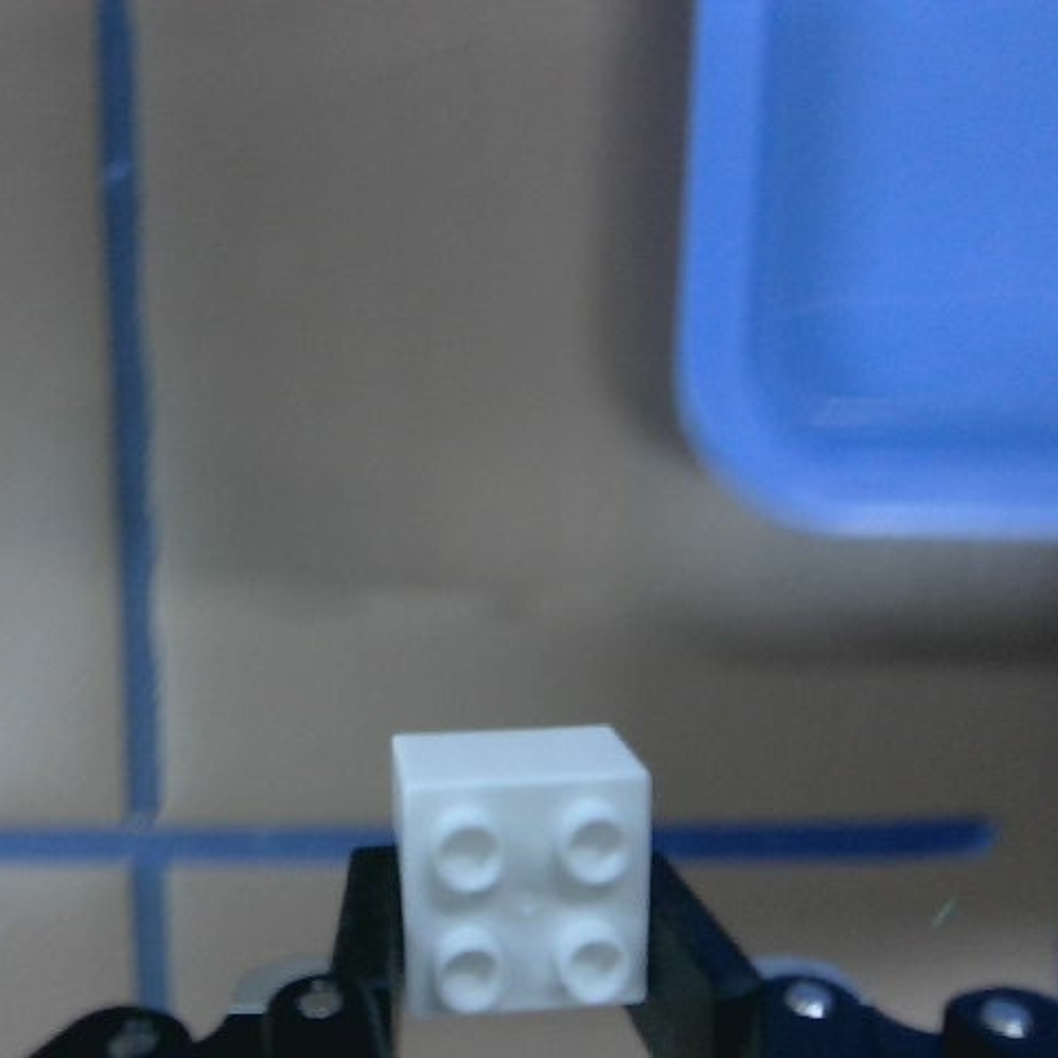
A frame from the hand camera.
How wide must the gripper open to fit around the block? My estimate is 3.3 centimetres.
